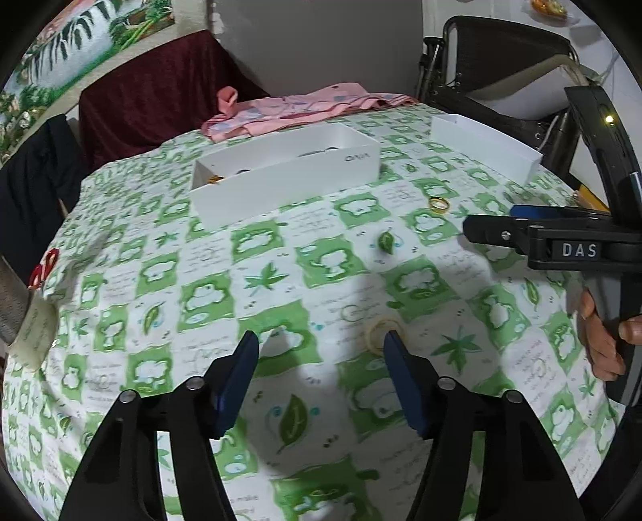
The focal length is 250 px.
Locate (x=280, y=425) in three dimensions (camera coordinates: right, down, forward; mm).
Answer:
(-20, 74, 103)

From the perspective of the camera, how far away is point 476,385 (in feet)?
0.346

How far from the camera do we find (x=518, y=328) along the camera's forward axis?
0.123 meters

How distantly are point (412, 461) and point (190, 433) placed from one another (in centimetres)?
9.6

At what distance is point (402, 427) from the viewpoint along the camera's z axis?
3.83 inches

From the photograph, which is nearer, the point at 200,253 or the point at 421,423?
the point at 421,423

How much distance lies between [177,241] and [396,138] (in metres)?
0.341

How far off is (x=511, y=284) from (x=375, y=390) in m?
0.132

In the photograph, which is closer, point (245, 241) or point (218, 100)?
point (245, 241)

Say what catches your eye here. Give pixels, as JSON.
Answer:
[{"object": "pale ring", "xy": [384, 330]}]

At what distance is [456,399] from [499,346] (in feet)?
0.277

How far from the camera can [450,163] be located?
10.86 inches

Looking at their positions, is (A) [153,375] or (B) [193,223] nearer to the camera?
(A) [153,375]

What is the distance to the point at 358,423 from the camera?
0.101 metres

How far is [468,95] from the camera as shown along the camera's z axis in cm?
51.8

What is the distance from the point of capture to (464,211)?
20.6cm

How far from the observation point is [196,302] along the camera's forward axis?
158 mm

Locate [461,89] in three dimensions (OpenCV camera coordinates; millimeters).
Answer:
(468, -618, 556)
